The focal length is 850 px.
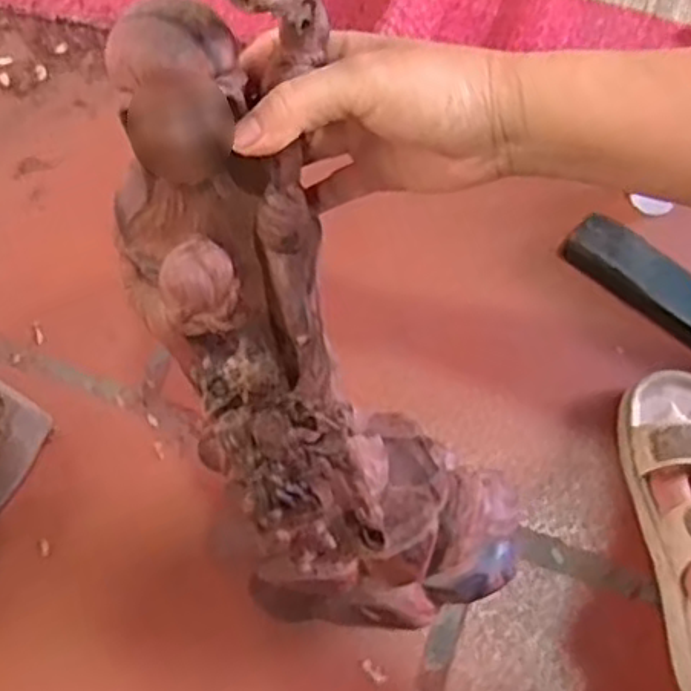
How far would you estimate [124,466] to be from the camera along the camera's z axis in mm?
642

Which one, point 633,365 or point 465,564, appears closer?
point 465,564

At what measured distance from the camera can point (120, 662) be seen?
24.00 inches

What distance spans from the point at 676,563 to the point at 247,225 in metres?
0.376

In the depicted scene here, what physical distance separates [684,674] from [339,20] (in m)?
0.588

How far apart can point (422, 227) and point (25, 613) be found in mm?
400

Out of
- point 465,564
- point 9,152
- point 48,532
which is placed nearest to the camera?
point 465,564

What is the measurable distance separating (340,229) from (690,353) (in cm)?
28.1

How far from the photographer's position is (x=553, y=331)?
663 millimetres

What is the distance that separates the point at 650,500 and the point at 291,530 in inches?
10.41

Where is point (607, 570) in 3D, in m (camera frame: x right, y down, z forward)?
(0.183, 0.156, 0.606)

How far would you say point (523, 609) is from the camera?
59.9 cm

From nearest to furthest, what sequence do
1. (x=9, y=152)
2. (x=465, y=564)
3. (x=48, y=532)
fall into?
1. (x=465, y=564)
2. (x=48, y=532)
3. (x=9, y=152)

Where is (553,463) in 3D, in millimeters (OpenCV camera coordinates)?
(154, 86, 637)

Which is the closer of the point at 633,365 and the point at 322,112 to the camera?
the point at 322,112

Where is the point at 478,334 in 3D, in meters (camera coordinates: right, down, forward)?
(0.104, -0.009, 0.661)

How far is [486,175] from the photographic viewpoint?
0.339 metres

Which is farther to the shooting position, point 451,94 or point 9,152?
point 9,152

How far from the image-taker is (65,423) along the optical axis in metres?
0.652

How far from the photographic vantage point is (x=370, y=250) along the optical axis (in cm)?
65.7

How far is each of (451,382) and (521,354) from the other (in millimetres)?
59

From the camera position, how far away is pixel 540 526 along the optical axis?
2.039 feet

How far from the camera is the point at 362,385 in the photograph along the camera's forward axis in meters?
0.654
